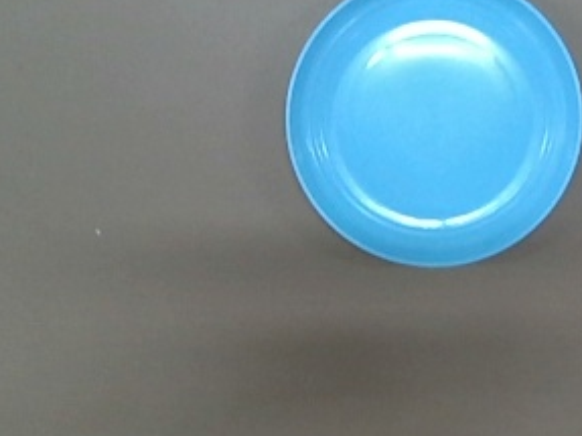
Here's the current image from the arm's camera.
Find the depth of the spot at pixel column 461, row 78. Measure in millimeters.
521 mm
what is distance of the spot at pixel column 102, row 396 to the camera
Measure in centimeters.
60.3 cm
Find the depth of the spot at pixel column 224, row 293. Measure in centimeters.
57.7 cm
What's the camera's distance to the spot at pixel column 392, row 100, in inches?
20.9 in
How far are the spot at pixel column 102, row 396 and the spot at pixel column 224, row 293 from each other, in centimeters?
11.9 cm
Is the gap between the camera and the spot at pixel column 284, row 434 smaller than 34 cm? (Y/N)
N
